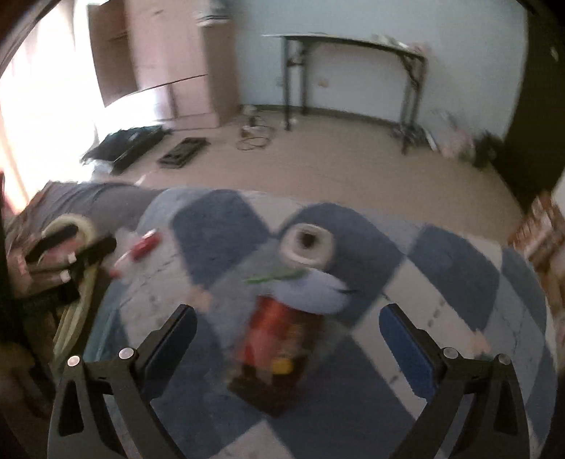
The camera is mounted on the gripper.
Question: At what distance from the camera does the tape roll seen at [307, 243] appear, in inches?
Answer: 9.2 inches or so.

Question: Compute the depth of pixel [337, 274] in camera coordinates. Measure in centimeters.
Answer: Pixel [337, 274] sits about 23.8 centimeters away.

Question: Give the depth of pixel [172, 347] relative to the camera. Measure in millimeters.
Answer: It's 77 millimeters away.

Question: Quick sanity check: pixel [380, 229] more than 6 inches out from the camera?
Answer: yep

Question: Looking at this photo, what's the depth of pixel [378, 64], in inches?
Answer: Roughly 53.4 inches from the viewpoint.

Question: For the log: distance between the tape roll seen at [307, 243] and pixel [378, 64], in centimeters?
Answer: The distance is about 191.6 centimeters.

